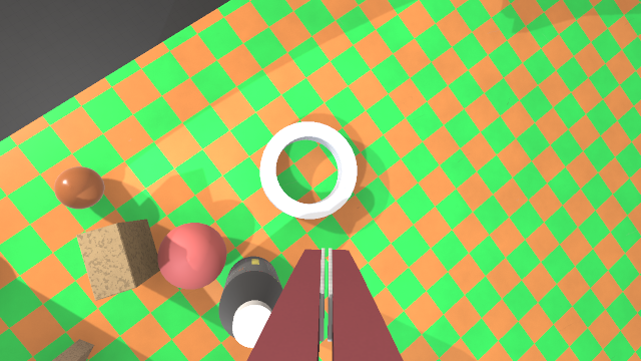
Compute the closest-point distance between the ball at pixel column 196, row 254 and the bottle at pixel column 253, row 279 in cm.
0.8

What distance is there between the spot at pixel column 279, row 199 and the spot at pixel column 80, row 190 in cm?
19.3

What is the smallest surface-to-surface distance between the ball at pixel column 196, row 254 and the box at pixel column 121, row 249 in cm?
0.7

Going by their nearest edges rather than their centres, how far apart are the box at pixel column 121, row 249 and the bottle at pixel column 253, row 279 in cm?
7.0

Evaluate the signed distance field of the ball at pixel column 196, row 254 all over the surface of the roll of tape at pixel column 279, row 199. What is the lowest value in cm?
6.4

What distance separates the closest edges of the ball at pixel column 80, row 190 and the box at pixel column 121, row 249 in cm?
2.9

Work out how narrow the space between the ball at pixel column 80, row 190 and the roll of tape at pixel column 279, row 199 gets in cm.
15.9

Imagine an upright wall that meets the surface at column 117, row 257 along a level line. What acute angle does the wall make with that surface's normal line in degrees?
0

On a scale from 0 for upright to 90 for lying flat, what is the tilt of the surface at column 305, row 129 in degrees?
90

